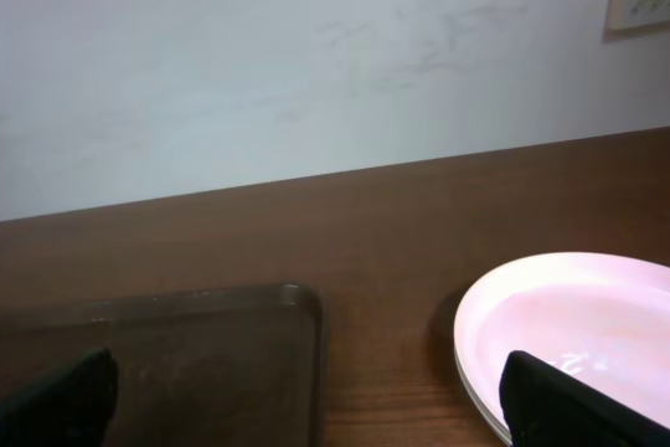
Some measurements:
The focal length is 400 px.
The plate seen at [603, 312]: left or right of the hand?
right
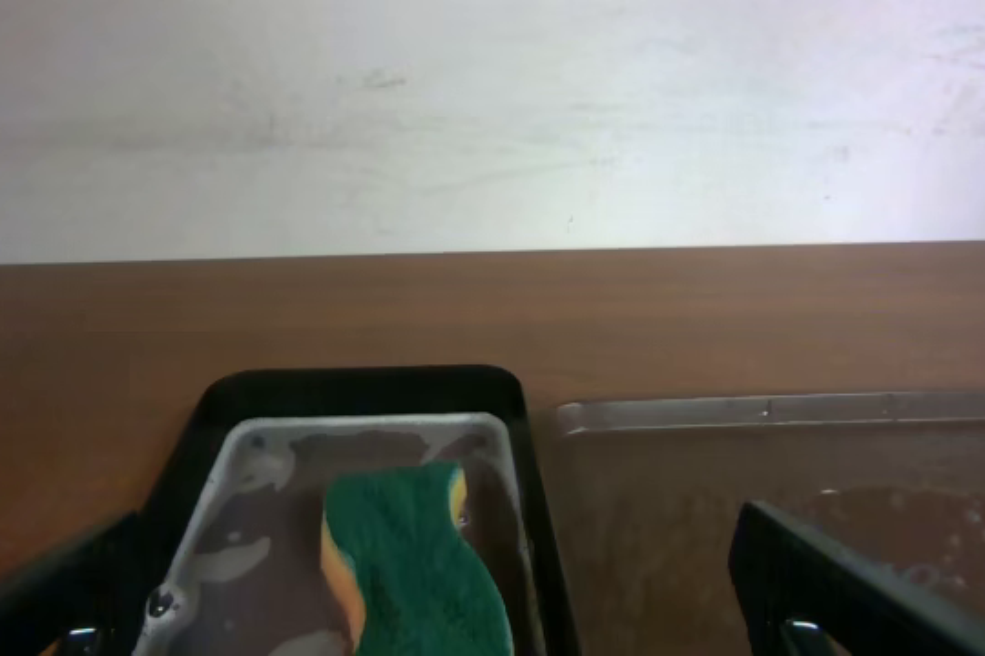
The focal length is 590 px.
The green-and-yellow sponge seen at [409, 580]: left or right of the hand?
left
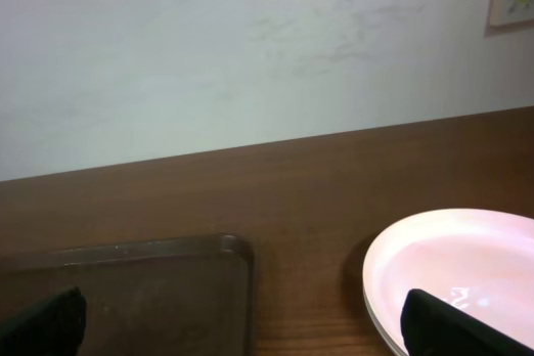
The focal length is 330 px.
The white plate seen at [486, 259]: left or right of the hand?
right
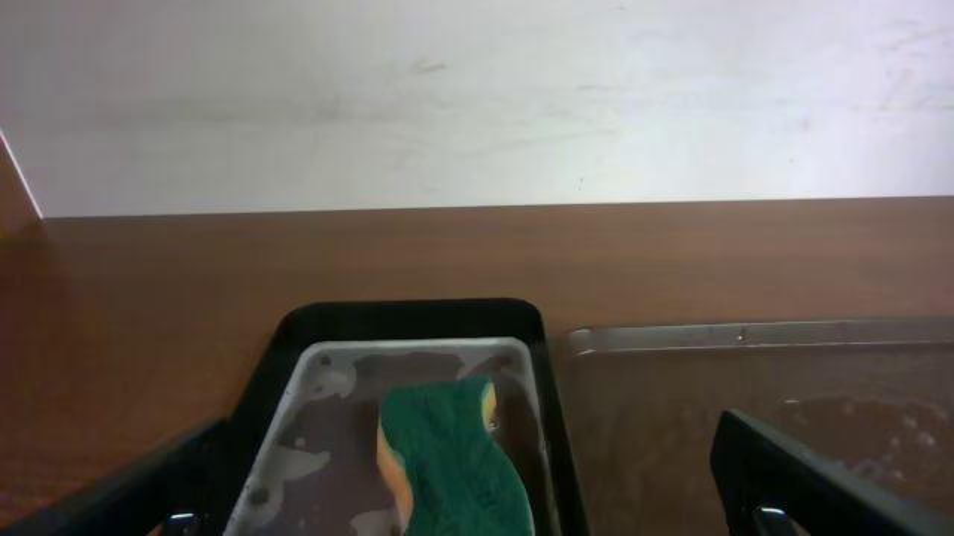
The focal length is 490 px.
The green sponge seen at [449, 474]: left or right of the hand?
left
